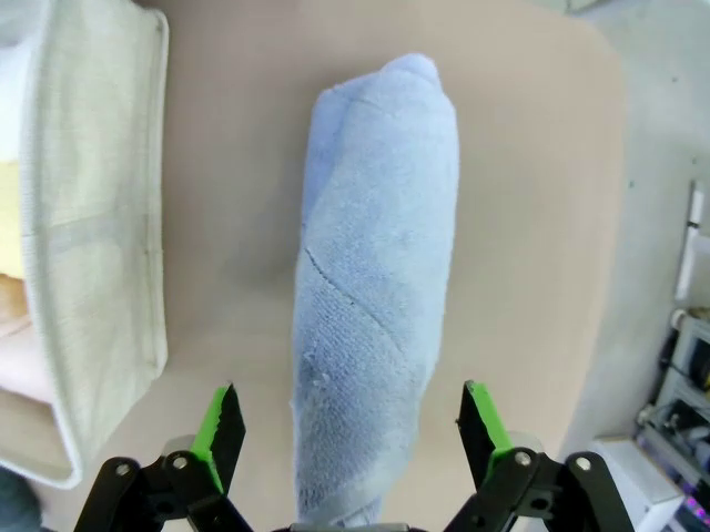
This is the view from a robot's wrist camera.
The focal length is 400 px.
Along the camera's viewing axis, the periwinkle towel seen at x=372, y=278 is 158 millimetres out.
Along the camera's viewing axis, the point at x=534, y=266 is 294 millimetres out.
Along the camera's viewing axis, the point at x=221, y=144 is 253 millimetres out.
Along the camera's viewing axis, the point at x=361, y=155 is 194 millimetres out.
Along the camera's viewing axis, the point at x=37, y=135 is 117 millimetres out.
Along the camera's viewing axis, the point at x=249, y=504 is 339 millimetres out.
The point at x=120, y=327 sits 208 millimetres from the camera.
